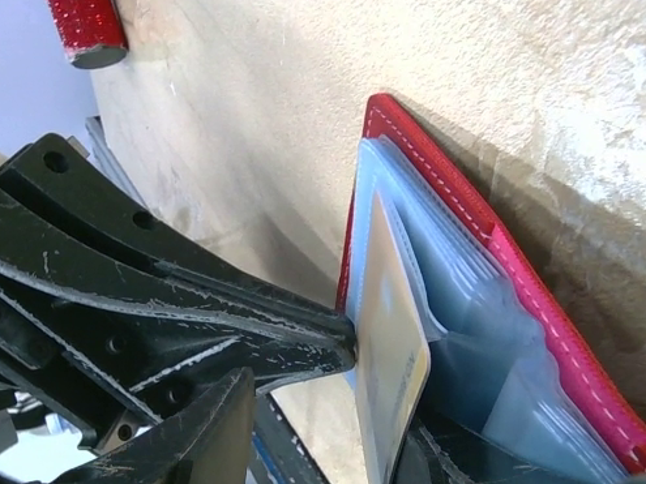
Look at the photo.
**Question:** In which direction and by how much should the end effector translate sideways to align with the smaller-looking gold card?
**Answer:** Right: 2.0 centimeters

